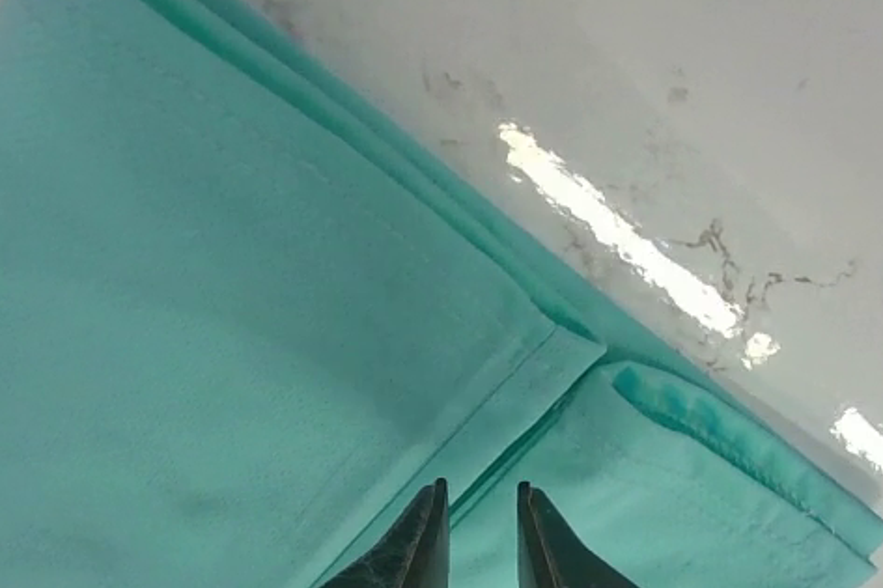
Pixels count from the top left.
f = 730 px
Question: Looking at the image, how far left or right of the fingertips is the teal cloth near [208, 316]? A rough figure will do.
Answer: Left by 6cm.

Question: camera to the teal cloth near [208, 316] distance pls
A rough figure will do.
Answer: Around 15cm.

